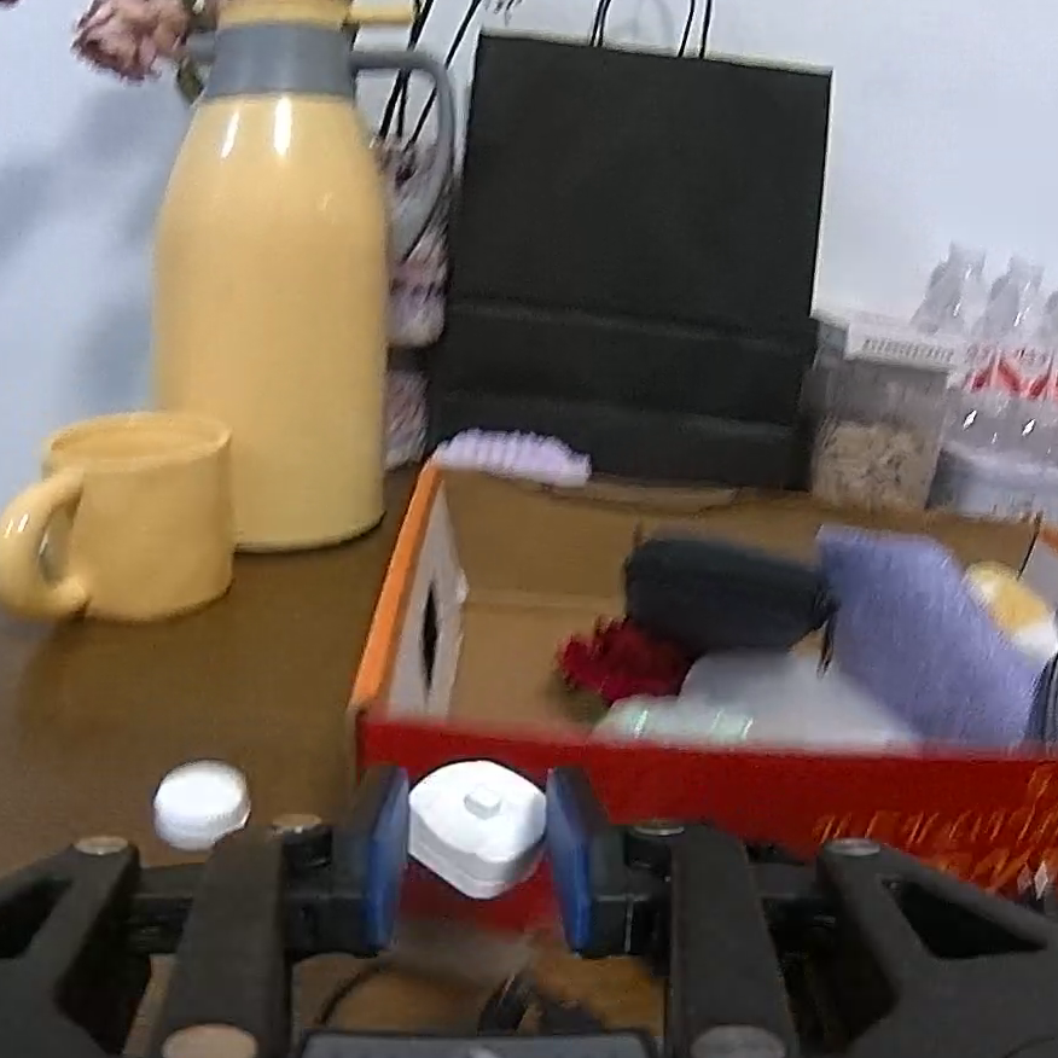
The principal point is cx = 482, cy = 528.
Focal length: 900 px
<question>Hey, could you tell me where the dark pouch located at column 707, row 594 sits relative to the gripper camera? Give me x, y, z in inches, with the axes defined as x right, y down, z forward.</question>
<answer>[2.9, 0.3, 11.2]</answer>
